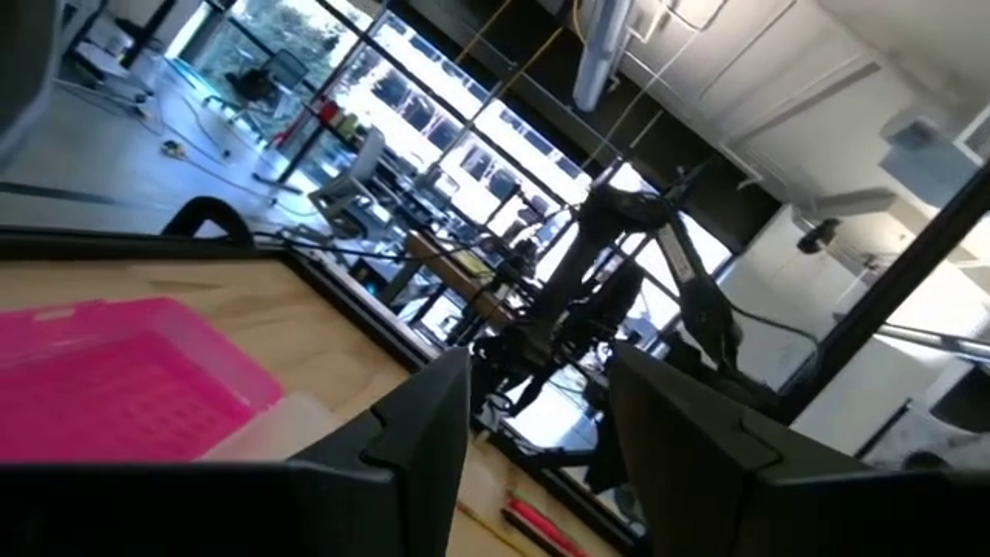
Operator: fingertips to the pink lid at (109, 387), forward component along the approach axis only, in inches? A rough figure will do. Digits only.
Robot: 8
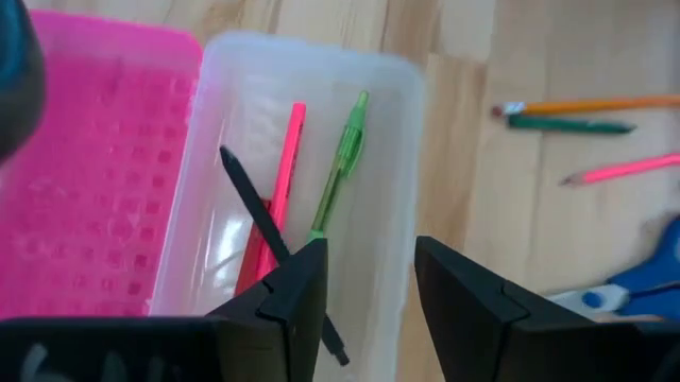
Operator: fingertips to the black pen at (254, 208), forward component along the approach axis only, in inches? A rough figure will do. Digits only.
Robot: 4
